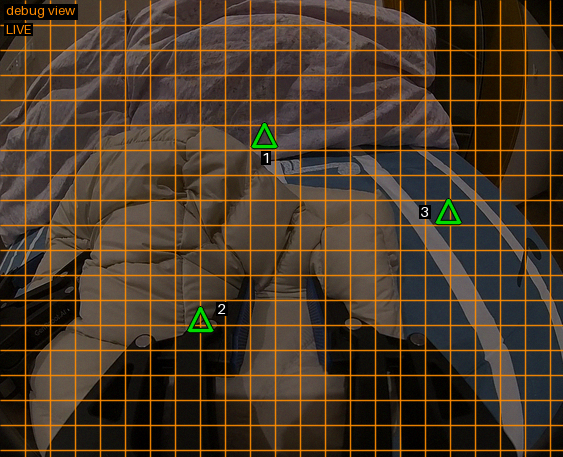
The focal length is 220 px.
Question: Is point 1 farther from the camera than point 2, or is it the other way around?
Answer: Point 1

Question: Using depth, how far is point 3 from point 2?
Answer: 26.0 centimeters

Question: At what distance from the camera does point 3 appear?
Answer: 19.7 centimeters

